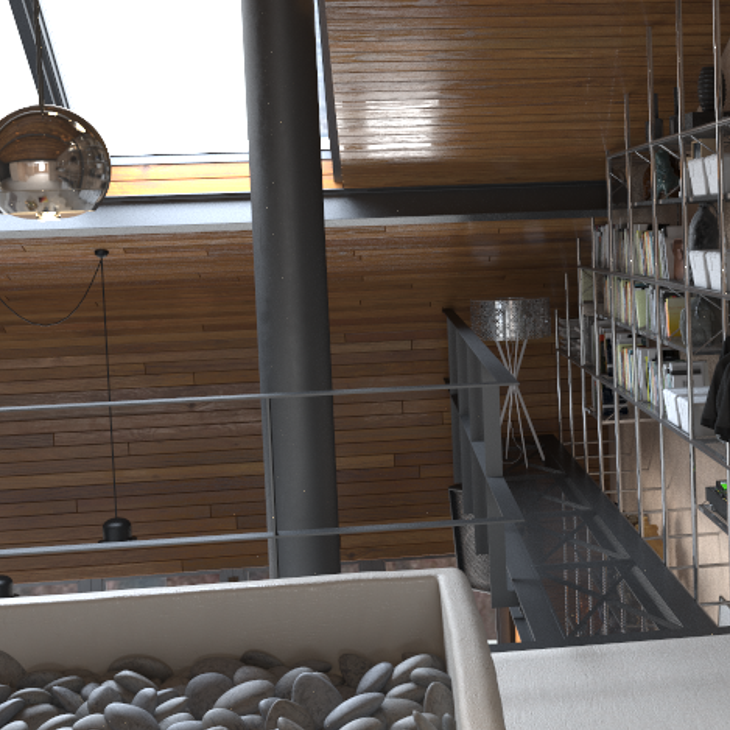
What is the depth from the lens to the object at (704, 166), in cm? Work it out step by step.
Edge pixels: (699, 142), (704, 196)
True size across the line of sight ≈ 21.0 cm
Apparent size = √((704 - 699)² + (196 - 142)²) = 54 px
Focal length ≈ 1380 px
Distance from the camera = focal length · true size / apparent size = 1380 · 21.0 / 54 = 536.7 cm
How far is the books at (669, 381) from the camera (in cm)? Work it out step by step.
Edge pixels: (664, 358), (664, 407)
True size across the line of sight ≈ 21.6 cm
Apparent size = 407 - 358 = 49 px
Distance from the camera = focal length · true size / apparent size = 1380 · 21.6 / 49 = 608.3 cm
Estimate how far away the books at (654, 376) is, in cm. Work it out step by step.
Edge pixels: (657, 348), (649, 403)
True size across the line of sight ≈ 25.8 cm
Apparent size = √((657 - 649)² + (403 - 348)²) = 56 px
Distance from the camera = focal length · true size / apparent size = 1380 · 25.8 / 56 = 635.8 cm
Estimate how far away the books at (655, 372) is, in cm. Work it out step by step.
Edge pixels: (668, 350), (653, 406)
True size across the line of sight ≈ 27.0 cm
Apparent size = √((668 - 653)² + (406 - 350)²) = 58 px
Distance from the camera = focal length · true size / apparent size = 1380 · 27.0 / 58 = 642.4 cm
